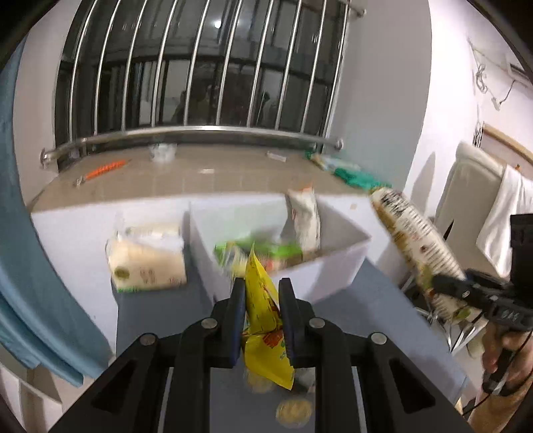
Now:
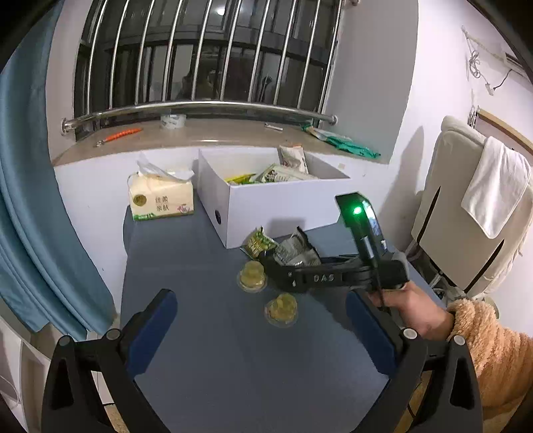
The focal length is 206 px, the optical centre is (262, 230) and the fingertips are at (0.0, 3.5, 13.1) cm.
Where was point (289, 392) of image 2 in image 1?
out of view
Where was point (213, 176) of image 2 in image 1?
[206, 252]
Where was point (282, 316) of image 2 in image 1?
[295, 420]
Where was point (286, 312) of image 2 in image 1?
[300, 416]
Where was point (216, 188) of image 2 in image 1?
[211, 265]
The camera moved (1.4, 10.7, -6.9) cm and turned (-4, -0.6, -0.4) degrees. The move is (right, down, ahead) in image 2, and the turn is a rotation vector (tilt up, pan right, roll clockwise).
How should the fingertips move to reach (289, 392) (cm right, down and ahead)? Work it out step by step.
Match in image 1: out of view, so can't triangulate
Depth ≈ 17.7 cm
Right of the camera ≈ 3.0 cm
Down from the camera ≈ 18.2 cm
From the fingertips = (right, down, depth) − fingertips = (3.0, 18.2, 17.7) − (0.0, 3.5, 13.1) = (3.0, 14.7, 4.6) cm
Between the fingers? no
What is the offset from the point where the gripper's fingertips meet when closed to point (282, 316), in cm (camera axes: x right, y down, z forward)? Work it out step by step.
Match in image 1: (295, 420)
Lens distortion: too large to triangulate
Depth ≈ 25.4 cm
Right of the camera ≈ 2.6 cm
Down from the camera ≈ 11.4 cm
From the fingertips = (right, down, depth) − fingertips = (2.6, 11.4, 25.4) − (0.0, 3.5, 13.1) = (2.6, 7.9, 12.3) cm
Between the fingers? no
